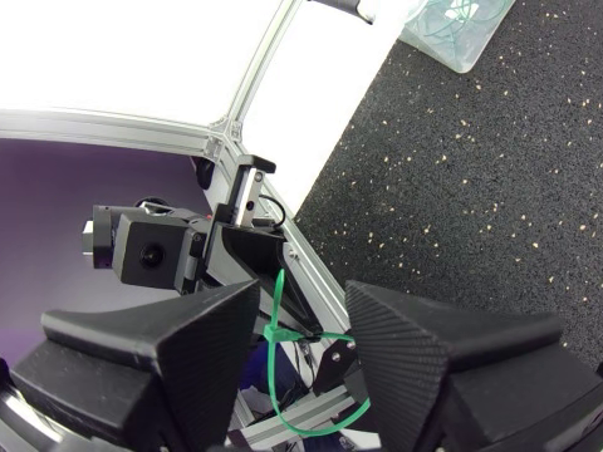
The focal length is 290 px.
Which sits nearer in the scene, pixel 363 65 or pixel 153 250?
pixel 153 250

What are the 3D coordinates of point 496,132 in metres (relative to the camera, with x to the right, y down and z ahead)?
(0.217, -0.101, 0.251)

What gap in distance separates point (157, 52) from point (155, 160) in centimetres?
121.8

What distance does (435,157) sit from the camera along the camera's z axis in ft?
1.030

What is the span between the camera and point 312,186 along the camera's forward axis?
0.481 metres

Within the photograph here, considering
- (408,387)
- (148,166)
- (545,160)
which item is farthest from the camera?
(148,166)

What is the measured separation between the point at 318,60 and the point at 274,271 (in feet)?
1.520

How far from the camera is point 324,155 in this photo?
0.475 m

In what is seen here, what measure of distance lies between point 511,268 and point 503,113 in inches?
6.72

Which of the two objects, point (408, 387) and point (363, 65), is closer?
point (408, 387)

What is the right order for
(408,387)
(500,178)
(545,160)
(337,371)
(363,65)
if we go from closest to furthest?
(408,387), (545,160), (500,178), (337,371), (363,65)

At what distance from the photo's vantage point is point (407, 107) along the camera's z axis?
0.340 metres

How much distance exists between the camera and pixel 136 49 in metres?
0.470

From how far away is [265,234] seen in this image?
0.182 meters

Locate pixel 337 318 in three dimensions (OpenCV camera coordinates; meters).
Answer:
(0.052, 0.137, 0.405)

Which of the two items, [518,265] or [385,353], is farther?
[518,265]

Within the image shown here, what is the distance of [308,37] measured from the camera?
0.510 meters

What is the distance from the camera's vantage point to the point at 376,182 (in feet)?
1.254

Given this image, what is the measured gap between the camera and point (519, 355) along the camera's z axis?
0.047 metres

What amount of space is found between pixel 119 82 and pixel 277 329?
67.9 cm

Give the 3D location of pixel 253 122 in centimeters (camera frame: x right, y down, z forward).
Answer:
(-12.0, -25.5, 66.6)

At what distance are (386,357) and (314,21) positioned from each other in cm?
63.0

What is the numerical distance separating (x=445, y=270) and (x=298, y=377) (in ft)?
1.197
